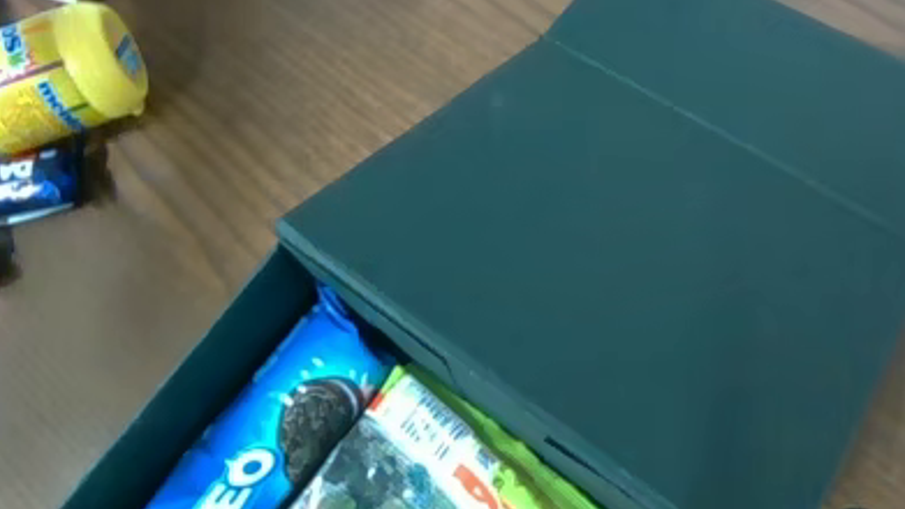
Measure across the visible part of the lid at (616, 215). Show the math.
Real size ≈ 20.0 cm
Endpoints: (428, 119), (890, 355)
Size in the image = √((890 − 428)² + (355 − 119)²) = 519 px
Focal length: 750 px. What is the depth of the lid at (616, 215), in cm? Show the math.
Distance from the camera = focal length × real size ÷ size in the image = 750 × 20.0 ÷ 519 = 28.9 cm
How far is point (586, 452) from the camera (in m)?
0.233
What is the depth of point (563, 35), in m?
0.372
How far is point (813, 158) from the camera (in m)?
0.333
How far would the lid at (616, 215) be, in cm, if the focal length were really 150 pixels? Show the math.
Distance from the camera = focal length × real size ÷ size in the image = 150 × 20.0 ÷ 519 = 5.8 cm
